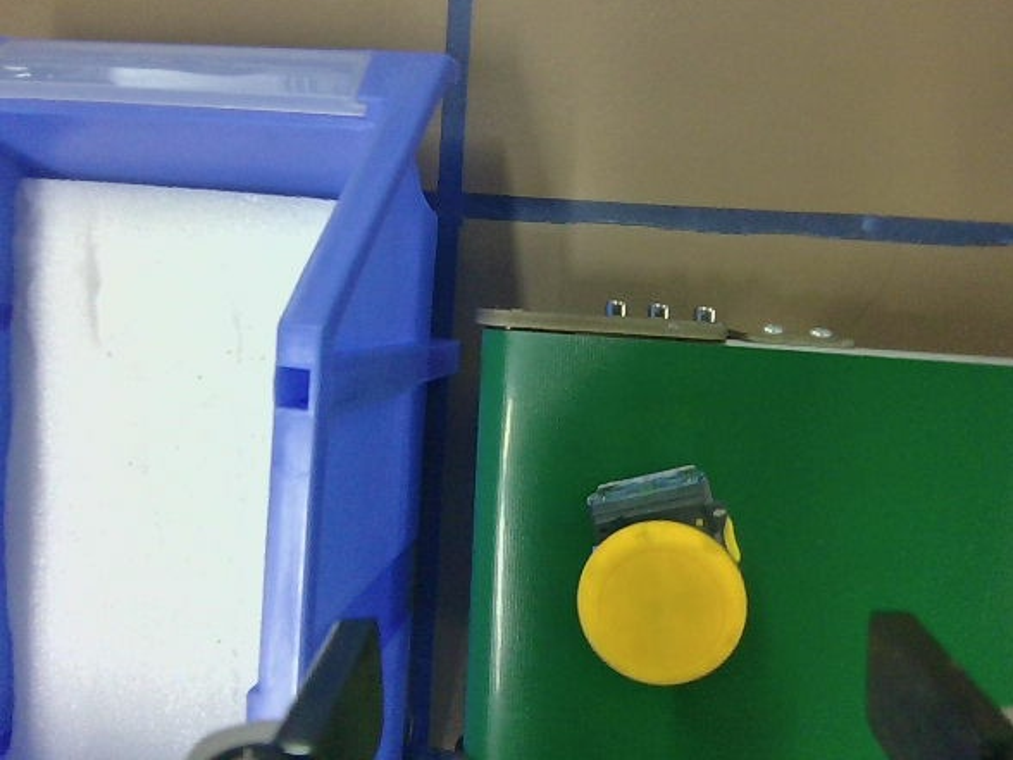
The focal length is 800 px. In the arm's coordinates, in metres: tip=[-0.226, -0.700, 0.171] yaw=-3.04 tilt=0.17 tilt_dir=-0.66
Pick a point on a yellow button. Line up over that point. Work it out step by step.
Yellow button: at (660, 586)
Where the gripper would land: (630, 555)
Gap right in the picture: about 0.008 m
Gap up in the picture: about -0.009 m
Picture right, in the arm's axes = (cos(yaw), sin(yaw)) = (cos(-3.04), sin(-3.04)) = (-0.995, -0.101)
Picture up, in the arm's axes = (-sin(yaw), cos(yaw)) = (0.101, -0.995)
Move = gap right * picture right + gap up * picture up = 0.008 * (-0.995, -0.101) + (-0.009) * (0.101, -0.995) = (-0.009, 0.008) m
New position = tip + move = (-0.226, -0.700) + (-0.009, 0.008) = (-0.235, -0.692) m
Length of the move = sqrt((-0.009)^2 + 0.008^2) = 0.012 m
Lined up before moving (within 0.02 m)? 0.012 < 0.02, so yes
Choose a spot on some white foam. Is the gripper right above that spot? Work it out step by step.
White foam: at (155, 290)
Where the gripper would land: (630, 555)
Gap right in the picture: about -0.188 m
Gap up in the picture: about 0.085 m
Picture right, in the arm's axes = (cos(yaw), sin(yaw)) = (cos(-3.04), sin(-3.04)) = (-0.995, -0.101)
Picture up, in the arm's axes = (-sin(yaw), cos(yaw)) = (0.101, -0.995)
Move = gap right * picture right + gap up * picture up = -0.188 * (-0.995, -0.101) + 0.085 * (0.101, -0.995) = (0.196, -0.066) m
New position = tip + move = (-0.226, -0.700) + (0.196, -0.066) = (-0.030, -0.766) m
Length of the move = sqrt(0.196^2 + (-0.066)^2) = 0.207 m
Lined up (within 0.02 m)? 0.207 >= 0.02, so no
